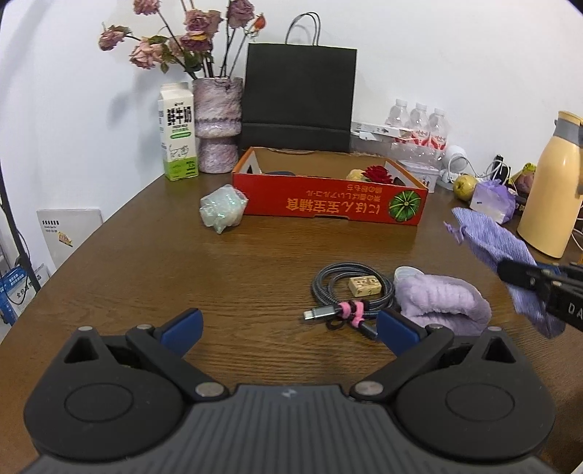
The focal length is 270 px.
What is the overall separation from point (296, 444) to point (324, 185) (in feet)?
1.29

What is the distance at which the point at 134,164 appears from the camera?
729 millimetres

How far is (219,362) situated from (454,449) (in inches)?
7.93

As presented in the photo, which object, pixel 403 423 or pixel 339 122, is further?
pixel 339 122

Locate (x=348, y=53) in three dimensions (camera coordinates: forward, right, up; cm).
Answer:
(48.2, 12.9, 41.9)

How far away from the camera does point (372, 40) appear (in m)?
0.55

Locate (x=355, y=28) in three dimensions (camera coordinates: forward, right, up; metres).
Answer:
(0.535, 0.172, 0.566)

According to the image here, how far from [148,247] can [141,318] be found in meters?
0.14

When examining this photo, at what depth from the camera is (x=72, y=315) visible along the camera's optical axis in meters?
0.22

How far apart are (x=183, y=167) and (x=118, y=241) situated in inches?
11.62

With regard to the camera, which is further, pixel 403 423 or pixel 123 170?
pixel 123 170

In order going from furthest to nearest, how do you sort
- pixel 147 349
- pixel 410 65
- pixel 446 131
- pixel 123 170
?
pixel 123 170 → pixel 446 131 → pixel 410 65 → pixel 147 349

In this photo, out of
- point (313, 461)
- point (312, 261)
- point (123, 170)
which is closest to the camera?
point (313, 461)

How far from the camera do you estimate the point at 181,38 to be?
1.297 ft

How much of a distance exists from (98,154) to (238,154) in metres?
0.52

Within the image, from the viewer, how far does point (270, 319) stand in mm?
251

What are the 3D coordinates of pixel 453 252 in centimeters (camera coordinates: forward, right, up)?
(37.6, 25.9, -1.5)

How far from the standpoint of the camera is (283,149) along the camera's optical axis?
0.61 meters

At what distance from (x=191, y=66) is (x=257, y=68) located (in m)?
0.16

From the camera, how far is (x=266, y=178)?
0.40 meters

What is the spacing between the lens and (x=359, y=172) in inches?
19.82

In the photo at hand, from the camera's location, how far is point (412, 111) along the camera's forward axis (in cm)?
64.0

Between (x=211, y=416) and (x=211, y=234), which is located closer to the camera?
(x=211, y=416)
